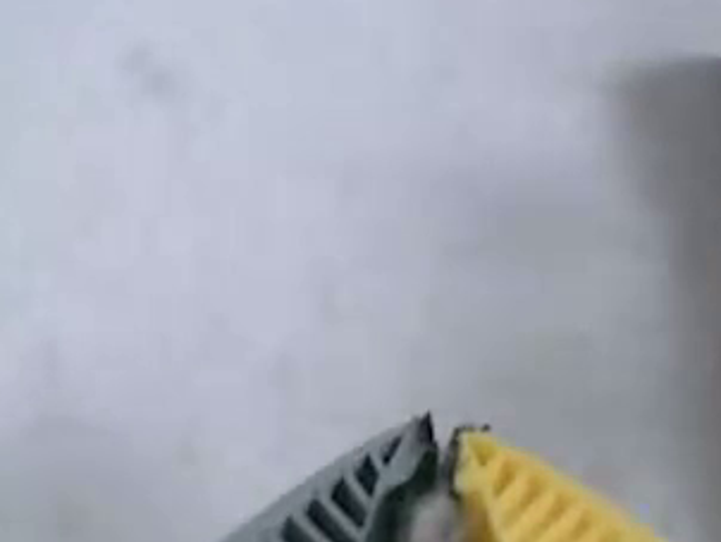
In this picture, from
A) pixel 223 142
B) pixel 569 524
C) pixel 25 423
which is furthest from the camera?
pixel 223 142

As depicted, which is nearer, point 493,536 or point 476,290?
point 493,536

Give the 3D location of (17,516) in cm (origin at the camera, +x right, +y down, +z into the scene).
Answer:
(-6.0, 4.3, 20.5)

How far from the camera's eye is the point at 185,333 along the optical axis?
229 mm

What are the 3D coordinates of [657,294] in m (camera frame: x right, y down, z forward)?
(0.068, 0.006, 0.243)

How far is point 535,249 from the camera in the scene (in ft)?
0.815

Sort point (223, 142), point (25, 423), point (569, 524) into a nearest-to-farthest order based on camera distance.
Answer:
point (569, 524)
point (25, 423)
point (223, 142)

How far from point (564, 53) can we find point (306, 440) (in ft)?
0.439

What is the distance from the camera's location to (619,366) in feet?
0.758

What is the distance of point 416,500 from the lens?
119 millimetres

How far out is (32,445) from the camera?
21.3cm

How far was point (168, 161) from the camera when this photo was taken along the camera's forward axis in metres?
0.255

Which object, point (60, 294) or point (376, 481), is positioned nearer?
point (376, 481)

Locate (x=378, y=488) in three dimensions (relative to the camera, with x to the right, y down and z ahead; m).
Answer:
(0.002, 0.023, 0.116)

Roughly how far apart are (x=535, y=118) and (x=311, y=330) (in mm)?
86

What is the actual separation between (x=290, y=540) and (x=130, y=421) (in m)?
0.115

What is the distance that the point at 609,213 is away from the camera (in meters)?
0.256

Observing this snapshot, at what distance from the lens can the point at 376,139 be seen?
0.264 meters

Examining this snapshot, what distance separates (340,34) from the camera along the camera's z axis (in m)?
0.285

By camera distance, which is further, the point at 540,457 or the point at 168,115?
the point at 168,115

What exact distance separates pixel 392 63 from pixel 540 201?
56 mm

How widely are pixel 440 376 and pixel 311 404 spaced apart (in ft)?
0.090
